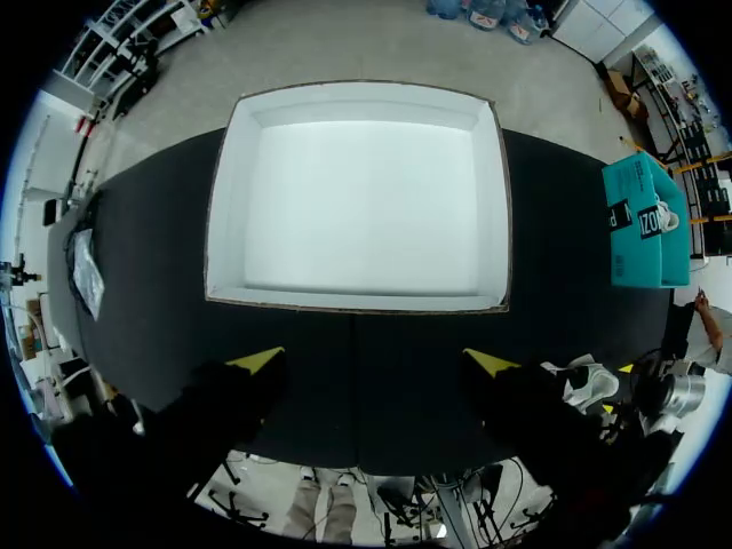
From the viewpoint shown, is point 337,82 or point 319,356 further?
point 319,356

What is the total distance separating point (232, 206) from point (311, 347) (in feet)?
0.812

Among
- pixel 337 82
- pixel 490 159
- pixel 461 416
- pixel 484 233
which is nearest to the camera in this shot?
pixel 337 82

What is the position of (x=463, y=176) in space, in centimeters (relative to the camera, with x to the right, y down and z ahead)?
(14.9, -14.9, 34.5)

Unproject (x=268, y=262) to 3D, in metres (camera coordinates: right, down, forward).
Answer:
(-0.159, -0.012, 0.353)

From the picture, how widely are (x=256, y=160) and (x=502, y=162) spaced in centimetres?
37.9

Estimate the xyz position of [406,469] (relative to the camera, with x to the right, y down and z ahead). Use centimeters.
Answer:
(7.3, 40.4, 36.0)

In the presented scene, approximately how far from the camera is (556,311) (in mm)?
348

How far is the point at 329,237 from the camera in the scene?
1.149ft

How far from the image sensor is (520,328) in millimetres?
350

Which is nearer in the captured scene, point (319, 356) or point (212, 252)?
point (212, 252)

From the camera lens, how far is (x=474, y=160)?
34.3 cm

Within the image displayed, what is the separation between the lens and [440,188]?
1.134 ft

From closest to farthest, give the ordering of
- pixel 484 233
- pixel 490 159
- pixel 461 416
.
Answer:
pixel 490 159
pixel 484 233
pixel 461 416

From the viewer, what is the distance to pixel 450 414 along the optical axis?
0.355 m

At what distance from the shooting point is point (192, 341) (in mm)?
362

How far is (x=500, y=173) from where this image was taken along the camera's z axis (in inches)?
10.22

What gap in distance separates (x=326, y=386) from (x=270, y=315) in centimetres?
14.7

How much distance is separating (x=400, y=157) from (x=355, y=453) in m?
0.530

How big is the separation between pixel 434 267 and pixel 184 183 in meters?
0.502

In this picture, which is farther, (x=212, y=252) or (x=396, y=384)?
(x=396, y=384)

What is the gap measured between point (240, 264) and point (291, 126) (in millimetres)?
249

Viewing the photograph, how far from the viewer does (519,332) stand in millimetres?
350
